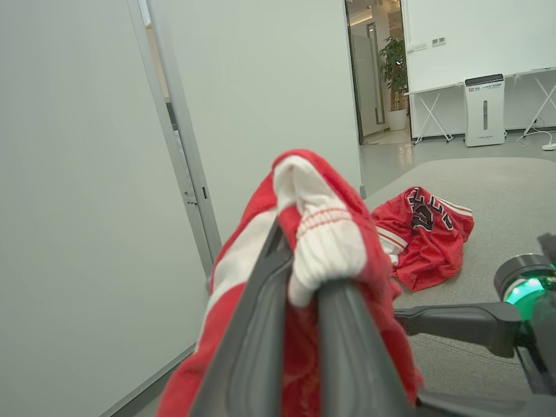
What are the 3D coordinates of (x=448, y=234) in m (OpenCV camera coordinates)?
(0.274, 0.043, 0.440)

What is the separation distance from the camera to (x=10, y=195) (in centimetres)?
52.6

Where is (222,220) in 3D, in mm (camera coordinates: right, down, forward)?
(-169, 38, 877)

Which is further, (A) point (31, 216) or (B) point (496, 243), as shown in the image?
(A) point (31, 216)

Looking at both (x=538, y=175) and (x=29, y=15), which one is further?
(x=538, y=175)

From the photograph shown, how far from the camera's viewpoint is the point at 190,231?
31.62 inches

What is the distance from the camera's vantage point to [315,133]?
1.186m

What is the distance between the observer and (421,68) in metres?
3.187

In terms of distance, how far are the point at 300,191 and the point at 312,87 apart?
1183 millimetres

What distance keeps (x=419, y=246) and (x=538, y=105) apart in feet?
11.843

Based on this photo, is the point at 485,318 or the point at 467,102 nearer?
the point at 485,318

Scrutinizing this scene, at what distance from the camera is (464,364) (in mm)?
341

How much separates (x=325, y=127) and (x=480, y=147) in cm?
239.8

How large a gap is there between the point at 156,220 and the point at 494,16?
365.3 cm

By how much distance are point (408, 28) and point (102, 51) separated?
355.9cm

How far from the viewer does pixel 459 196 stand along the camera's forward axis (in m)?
0.708

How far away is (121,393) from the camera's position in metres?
0.692

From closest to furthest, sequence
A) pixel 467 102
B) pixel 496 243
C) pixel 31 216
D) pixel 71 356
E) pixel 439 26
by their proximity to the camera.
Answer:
pixel 496 243 → pixel 31 216 → pixel 71 356 → pixel 467 102 → pixel 439 26

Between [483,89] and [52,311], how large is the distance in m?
3.340

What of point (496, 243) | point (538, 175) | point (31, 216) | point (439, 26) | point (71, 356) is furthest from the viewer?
point (439, 26)

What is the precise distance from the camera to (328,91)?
1.230 m

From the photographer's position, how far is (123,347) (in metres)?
0.691

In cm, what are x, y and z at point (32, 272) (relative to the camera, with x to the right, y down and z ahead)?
(-47.6, 12.5, 55.8)
